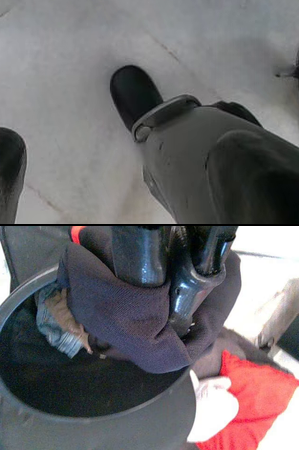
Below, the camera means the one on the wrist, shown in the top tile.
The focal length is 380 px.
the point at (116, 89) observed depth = 58 cm
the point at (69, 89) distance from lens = 59 cm
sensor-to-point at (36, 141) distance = 59 cm
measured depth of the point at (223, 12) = 61 cm
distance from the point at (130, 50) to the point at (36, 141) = 21 cm
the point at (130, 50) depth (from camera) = 60 cm
